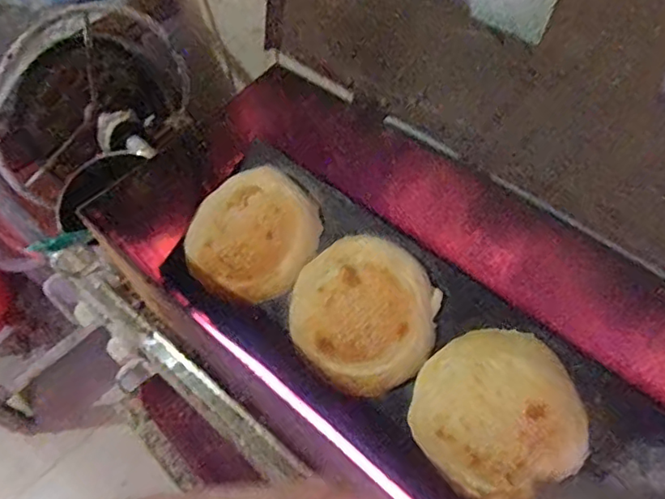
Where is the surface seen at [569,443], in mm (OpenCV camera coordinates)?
(187, 153, 433)

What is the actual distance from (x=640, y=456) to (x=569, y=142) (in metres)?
0.269

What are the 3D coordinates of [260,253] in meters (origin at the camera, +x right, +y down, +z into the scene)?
(-0.074, 0.004, 0.587)

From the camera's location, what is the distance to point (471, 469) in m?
0.450

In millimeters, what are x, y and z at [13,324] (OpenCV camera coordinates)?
(-680, 162, 1226)

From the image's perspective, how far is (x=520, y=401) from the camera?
1.419ft

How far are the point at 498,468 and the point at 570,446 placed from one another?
0.193ft

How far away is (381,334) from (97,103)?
590 millimetres

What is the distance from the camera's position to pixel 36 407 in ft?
4.199

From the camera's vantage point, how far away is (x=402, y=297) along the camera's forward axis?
505 millimetres

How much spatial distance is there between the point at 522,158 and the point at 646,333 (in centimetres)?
20.4

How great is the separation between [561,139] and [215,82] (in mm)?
572

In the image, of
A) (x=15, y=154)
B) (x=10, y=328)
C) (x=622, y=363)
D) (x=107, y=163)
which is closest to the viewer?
(x=622, y=363)

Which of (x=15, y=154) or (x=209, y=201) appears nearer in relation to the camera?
(x=209, y=201)

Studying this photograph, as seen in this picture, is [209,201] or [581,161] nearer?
[581,161]

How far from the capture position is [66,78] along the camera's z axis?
0.829 metres

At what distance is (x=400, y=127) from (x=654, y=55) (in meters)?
0.236

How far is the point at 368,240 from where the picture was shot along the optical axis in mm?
549

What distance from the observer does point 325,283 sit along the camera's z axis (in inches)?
21.57

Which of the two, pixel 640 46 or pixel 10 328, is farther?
pixel 10 328

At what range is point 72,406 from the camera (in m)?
1.314

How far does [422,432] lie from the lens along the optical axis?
467mm

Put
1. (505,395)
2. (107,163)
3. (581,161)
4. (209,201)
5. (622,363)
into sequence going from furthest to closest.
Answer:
1. (107,163)
2. (209,201)
3. (622,363)
4. (581,161)
5. (505,395)
